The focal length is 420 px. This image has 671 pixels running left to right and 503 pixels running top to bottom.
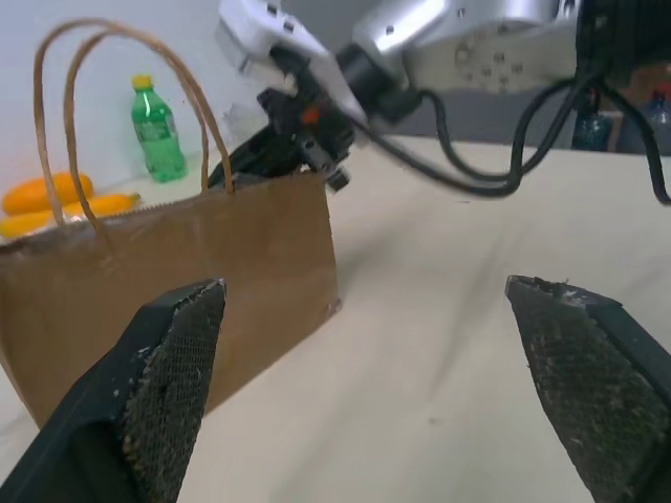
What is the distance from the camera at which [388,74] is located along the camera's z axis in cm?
26.2

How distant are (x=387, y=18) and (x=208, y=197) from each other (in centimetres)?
15.4

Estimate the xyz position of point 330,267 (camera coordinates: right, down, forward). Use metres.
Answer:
(-0.004, 0.009, 0.309)

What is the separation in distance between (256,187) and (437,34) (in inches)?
5.51

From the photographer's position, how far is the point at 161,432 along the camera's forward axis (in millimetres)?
67

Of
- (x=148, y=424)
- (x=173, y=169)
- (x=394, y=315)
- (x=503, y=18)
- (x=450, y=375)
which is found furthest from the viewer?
(x=173, y=169)

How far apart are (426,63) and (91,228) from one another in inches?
8.32

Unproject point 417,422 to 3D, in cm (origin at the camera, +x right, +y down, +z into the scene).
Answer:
(4.7, 9.5, 23.7)

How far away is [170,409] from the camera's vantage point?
0.228 ft

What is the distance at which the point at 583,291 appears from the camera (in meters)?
0.08

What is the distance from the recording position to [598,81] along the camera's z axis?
0.741 ft

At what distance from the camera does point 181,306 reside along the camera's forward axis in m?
0.08

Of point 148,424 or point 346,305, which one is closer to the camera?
point 148,424

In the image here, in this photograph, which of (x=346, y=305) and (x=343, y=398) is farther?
(x=346, y=305)

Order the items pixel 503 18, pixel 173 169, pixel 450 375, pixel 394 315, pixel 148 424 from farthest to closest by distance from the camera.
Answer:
pixel 173 169, pixel 394 315, pixel 450 375, pixel 503 18, pixel 148 424

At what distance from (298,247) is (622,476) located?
231mm

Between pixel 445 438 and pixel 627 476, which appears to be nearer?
pixel 627 476

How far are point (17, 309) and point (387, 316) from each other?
0.750ft

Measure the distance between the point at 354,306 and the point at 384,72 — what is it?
6.83 inches

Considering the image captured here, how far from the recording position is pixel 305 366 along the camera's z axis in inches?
11.21

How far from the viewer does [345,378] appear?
271 mm

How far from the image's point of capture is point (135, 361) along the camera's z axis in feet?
0.21

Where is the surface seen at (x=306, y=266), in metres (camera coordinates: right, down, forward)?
(-0.020, 0.007, 0.292)
